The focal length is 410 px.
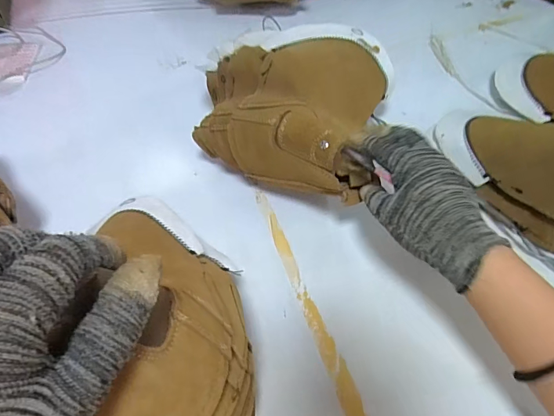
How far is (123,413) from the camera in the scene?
0.625ft

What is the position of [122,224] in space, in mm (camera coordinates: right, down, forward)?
(-129, 14, 348)

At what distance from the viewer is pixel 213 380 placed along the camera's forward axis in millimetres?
232

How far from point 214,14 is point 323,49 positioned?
15.35 inches

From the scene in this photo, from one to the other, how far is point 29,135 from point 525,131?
0.636 meters

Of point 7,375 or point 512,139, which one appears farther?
point 512,139

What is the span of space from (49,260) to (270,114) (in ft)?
1.001

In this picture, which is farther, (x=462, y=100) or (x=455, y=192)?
(x=462, y=100)

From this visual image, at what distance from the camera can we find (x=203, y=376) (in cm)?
22.6

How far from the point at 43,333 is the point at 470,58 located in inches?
27.07

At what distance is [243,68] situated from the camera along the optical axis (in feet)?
1.558

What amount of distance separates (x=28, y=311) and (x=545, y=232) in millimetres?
464

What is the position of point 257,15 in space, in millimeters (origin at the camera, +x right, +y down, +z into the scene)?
(-36, -360, 777)

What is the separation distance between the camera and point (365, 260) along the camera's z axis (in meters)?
0.431

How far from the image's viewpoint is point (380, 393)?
1.173 ft

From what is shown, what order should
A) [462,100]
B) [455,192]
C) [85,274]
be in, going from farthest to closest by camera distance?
[462,100] → [455,192] → [85,274]

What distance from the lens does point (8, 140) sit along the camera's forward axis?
0.565 meters

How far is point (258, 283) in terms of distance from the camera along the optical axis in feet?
1.371

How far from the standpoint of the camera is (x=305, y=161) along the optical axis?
402mm

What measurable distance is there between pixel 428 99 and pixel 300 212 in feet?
0.970

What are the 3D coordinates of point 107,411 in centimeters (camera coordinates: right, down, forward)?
(-7.6, 9.1, 18.8)

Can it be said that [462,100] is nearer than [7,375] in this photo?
No

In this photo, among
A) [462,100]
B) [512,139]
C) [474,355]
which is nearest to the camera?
[474,355]
